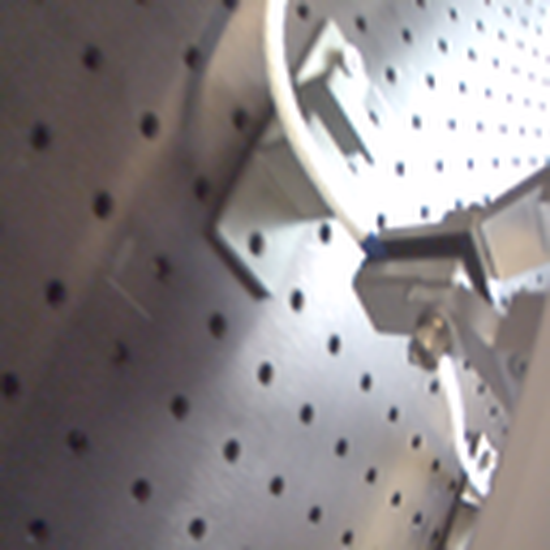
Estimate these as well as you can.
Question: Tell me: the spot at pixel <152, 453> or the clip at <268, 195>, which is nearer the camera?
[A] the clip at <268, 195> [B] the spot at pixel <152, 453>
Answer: [B] the spot at pixel <152, 453>

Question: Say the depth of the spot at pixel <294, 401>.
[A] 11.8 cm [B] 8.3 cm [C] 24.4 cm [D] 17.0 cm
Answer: [D] 17.0 cm

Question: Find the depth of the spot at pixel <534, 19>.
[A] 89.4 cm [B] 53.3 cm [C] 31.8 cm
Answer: [C] 31.8 cm

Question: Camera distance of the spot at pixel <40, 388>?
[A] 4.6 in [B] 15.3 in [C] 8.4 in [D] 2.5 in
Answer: [A] 4.6 in

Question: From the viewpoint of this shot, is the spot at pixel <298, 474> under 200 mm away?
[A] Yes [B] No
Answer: [A] Yes

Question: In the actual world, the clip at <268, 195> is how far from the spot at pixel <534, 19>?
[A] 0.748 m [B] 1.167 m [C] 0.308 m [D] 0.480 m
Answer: [C] 0.308 m

